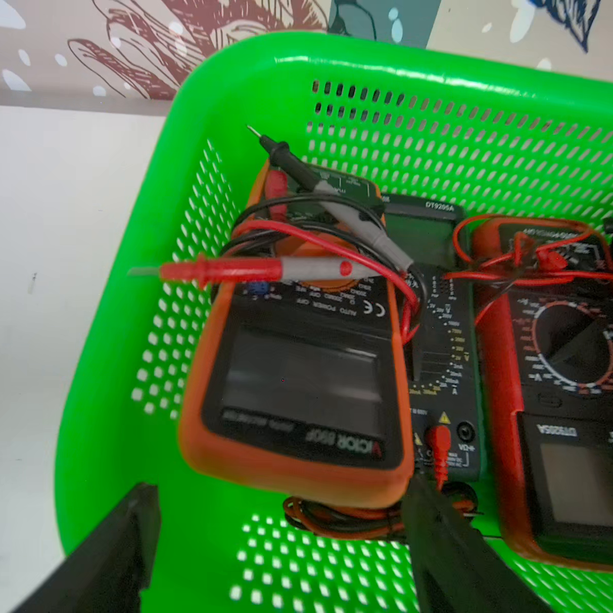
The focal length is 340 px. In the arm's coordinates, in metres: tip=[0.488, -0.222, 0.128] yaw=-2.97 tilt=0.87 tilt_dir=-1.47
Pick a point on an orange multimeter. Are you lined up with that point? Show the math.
Orange multimeter: pixel (302, 382)
Spot straight below the gripper: (278, 487)
Error right in the image: about 0.009 m
Error up in the image: about 0.033 m
Image right, in the arm's axes = (cos(yaw), sin(yaw)) = (cos(-2.97), sin(-2.97)) = (-0.985, -0.171)
Image up, in the arm's axes = (-sin(yaw), cos(yaw)) = (0.171, -0.985)
Move = error right * image right + error up * image up = 0.009 * (-0.985, -0.171) + 0.033 * (0.171, -0.985) = (-0.003, -0.034) m
Target = tip + move = (0.488, -0.222) + (-0.003, -0.034) = (0.485, -0.256) m
Distance to move = sqrt((-0.003)^2 + (-0.034)^2) = 0.034 m
Lined up (within 0.02 m)? 0.034 >= 0.02, so no
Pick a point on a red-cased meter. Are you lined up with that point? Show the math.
Red-cased meter: pixel (568, 371)
Spot straight below the gripper: (278, 487)
Error right in the image: about 0.169 m
Error up in the image: about 0.049 m
Image right, in the arm's axes = (cos(yaw), sin(yaw)) = (cos(-2.97), sin(-2.97)) = (-0.985, -0.171)
Image up, in the arm's axes = (-sin(yaw), cos(yaw)) = (0.171, -0.985)
Move = error right * image right + error up * image up = 0.169 * (-0.985, -0.171) + 0.049 * (0.171, -0.985) = (-0.158, -0.077) m
Target = tip + move = (0.488, -0.222) + (-0.158, -0.077) = (0.330, -0.299) m
Distance to move = sqrt((-0.158)^2 + (-0.077)^2) = 0.176 m
Lined up (within 0.02 m)? 0.176 >= 0.02, so no
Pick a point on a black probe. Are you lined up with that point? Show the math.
Black probe: pixel (320, 186)
Spot straight below the gripper: (278, 487)
Error right in the image: about 0.020 m
Error up in the image: about 0.122 m
Image right, in the arm's axes = (cos(yaw), sin(yaw)) = (cos(-2.97), sin(-2.97)) = (-0.985, -0.171)
Image up, in the arm's axes = (-sin(yaw), cos(yaw)) = (0.171, -0.985)
Move = error right * image right + error up * image up = 0.020 * (-0.985, -0.171) + 0.122 * (0.171, -0.985) = (0.001, -0.124) m
Target = tip + move = (0.488, -0.222) + (0.001, -0.124) = (0.489, -0.346) m
Distance to move = sqrt(0.001^2 + (-0.124)^2) = 0.124 m
Lined up (within 0.02 m)? 0.124 >= 0.02, so no
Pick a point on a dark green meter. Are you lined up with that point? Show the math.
Dark green meter: pixel (443, 339)
Spot straight below the gripper: (278, 487)
Error right in the image: about 0.102 m
Error up in the image: about 0.068 m
Image right, in the arm's axes = (cos(yaw), sin(yaw)) = (cos(-2.97), sin(-2.97)) = (-0.985, -0.171)
Image up, in the arm's axes = (-sin(yaw), cos(yaw)) = (0.171, -0.985)
Move = error right * image right + error up * image up = 0.102 * (-0.985, -0.171) + 0.068 * (0.171, -0.985) = (-0.089, -0.084) m
Target = tip + move = (0.488, -0.222) + (-0.089, -0.084) = (0.399, -0.306) m
Distance to move = sqrt((-0.089)^2 + (-0.084)^2) = 0.122 m
Lined up (within 0.02 m)? 0.122 >= 0.02, so no
